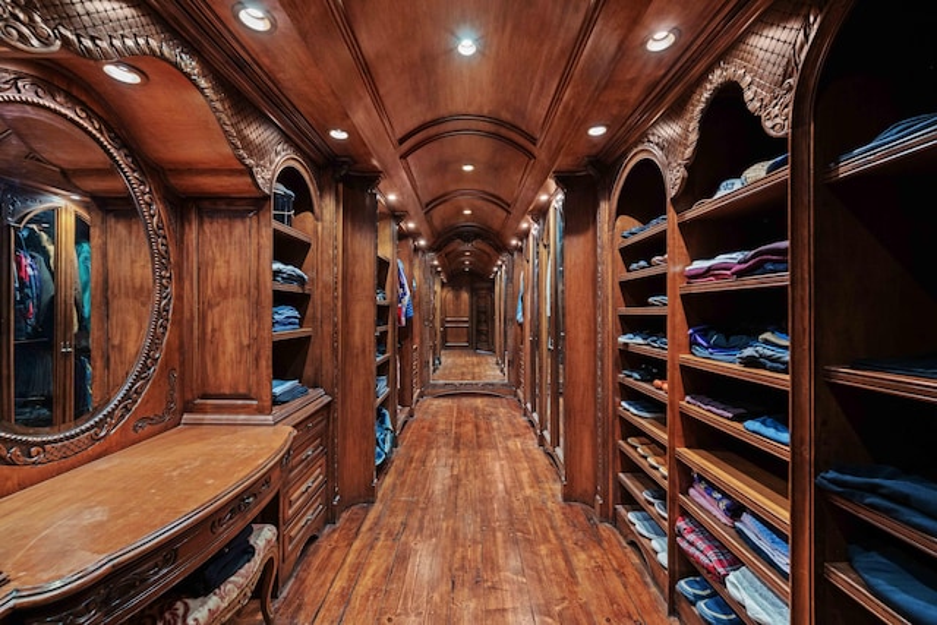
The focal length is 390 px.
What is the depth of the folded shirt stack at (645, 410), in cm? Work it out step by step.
Endpoints: (619, 404), (665, 413)
True span ≈ 28.1 cm
Span in pixels = √((665 - 619)² + (413 - 404)²) = 47 px
Distance from the camera = focal length · true span / span in pixels = 390 · 28.1 / 47 = 233.2 cm
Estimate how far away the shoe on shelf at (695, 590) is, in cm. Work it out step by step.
Endpoints: (675, 584), (715, 594)
True span ≈ 18.2 cm
Span in pixels = √((715 - 675)² + (594 - 584)²) = 41 px
Distance from the camera = focal length · true span / span in pixels = 390 · 18.2 / 41 = 173.1 cm
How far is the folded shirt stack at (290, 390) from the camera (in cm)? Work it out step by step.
Endpoints: (272, 392), (308, 392)
True span ≈ 20.7 cm
Span in pixels = 308 - 272 = 36 px
Distance from the camera = focal length · true span / span in pixels = 390 · 20.7 / 36 = 224.2 cm
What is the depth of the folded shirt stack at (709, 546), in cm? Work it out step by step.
Endpoints: (675, 522), (730, 573)
True span ≈ 32.1 cm
Span in pixels = √((730 - 675)² + (573 - 522)²) = 75 px
Distance from the camera = focal length · true span / span in pixels = 390 · 32.1 / 75 = 166.9 cm
